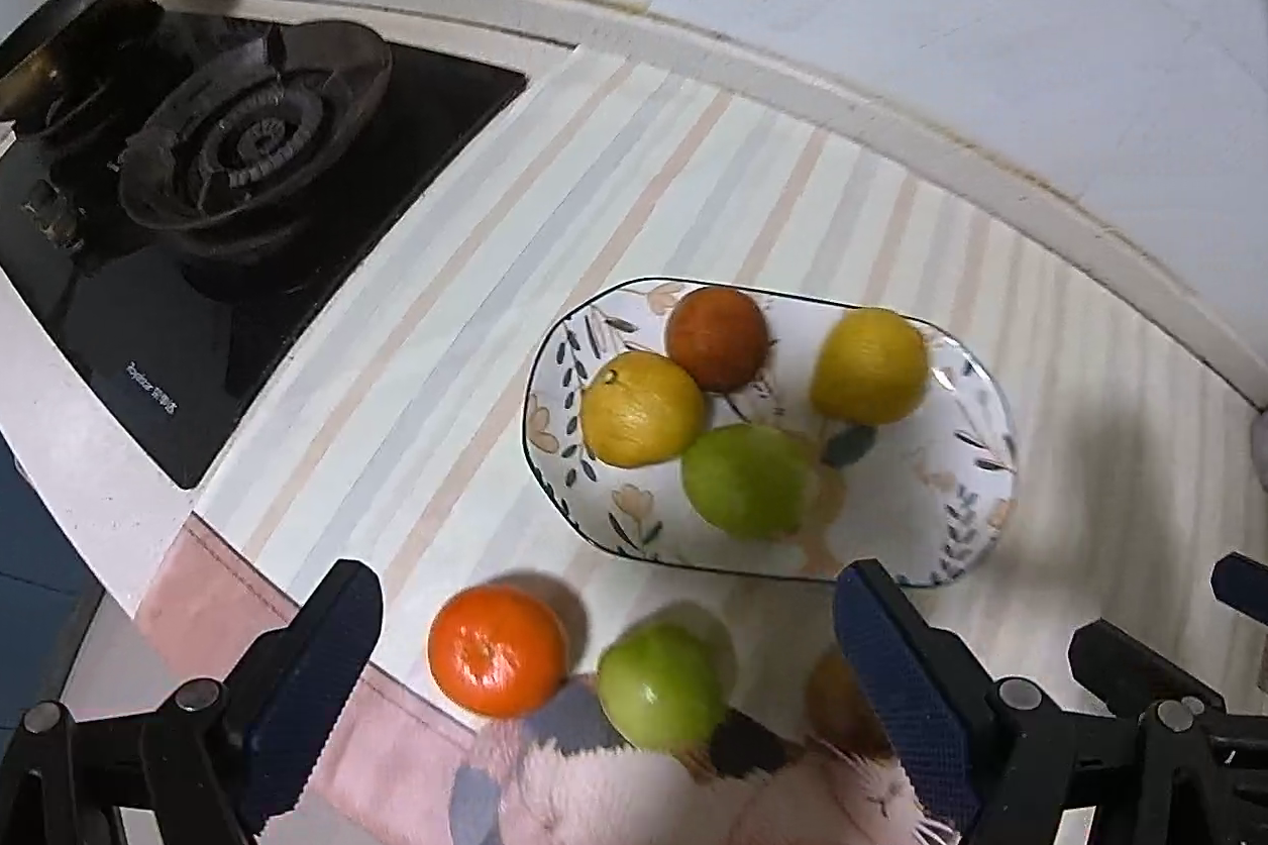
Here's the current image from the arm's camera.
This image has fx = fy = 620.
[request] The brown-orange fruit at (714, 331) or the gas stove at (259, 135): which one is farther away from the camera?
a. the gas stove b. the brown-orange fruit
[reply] a
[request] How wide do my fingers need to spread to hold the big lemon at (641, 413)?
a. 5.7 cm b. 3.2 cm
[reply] a
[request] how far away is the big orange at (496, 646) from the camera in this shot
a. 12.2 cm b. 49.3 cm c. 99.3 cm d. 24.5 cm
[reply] d
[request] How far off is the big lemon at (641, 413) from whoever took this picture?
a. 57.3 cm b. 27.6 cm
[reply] b
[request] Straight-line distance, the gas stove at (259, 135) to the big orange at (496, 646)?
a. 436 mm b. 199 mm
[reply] a
